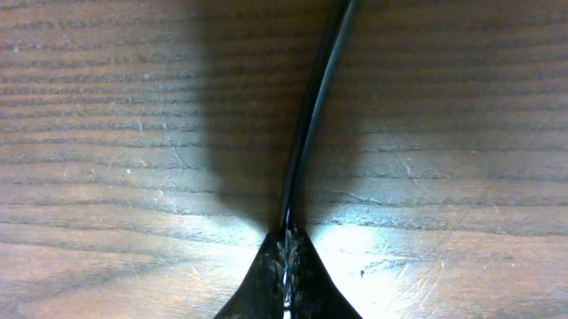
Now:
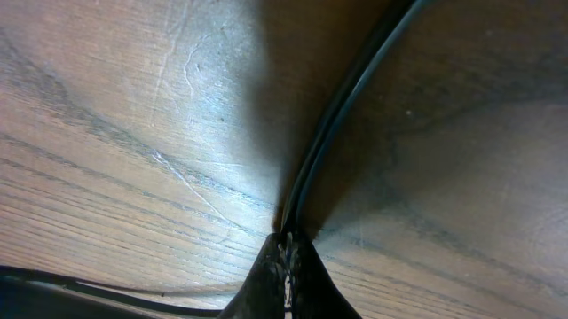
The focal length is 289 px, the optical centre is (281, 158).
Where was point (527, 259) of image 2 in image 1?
out of view
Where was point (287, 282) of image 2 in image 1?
on the gripper
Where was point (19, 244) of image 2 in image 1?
out of view
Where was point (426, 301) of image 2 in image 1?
out of view
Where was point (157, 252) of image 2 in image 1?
out of view
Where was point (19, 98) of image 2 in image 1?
out of view
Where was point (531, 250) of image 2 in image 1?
out of view
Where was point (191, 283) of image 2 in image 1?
out of view
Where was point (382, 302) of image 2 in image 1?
out of view
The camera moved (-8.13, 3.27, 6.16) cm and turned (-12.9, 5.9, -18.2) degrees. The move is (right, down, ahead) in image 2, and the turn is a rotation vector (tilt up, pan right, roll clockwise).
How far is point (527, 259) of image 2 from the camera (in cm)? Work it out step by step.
Same point in image 1: out of view, so can't triangulate
Estimated depth ≈ 8.1 cm
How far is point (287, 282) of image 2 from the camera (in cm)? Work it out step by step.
Same point in image 1: it moves with the camera, so can't triangulate
Estimated depth ≈ 6.9 cm
